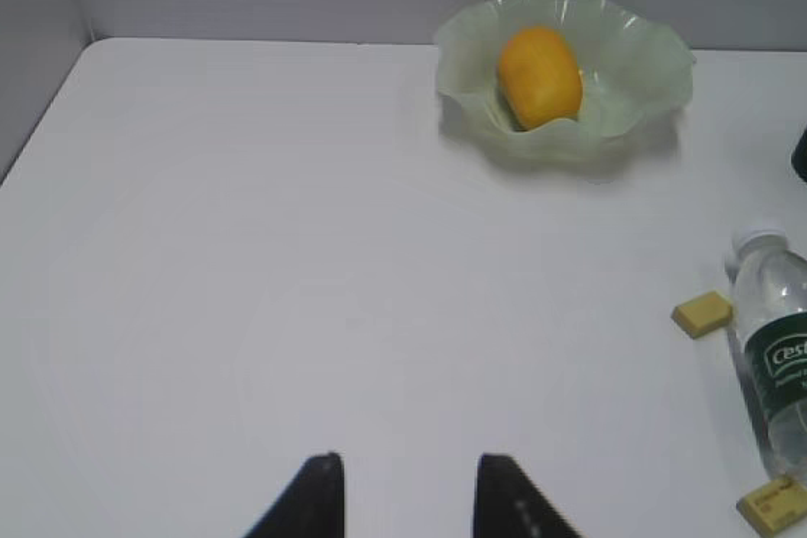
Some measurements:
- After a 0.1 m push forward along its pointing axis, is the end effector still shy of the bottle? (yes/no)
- Yes
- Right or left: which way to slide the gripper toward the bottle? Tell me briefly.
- Right.
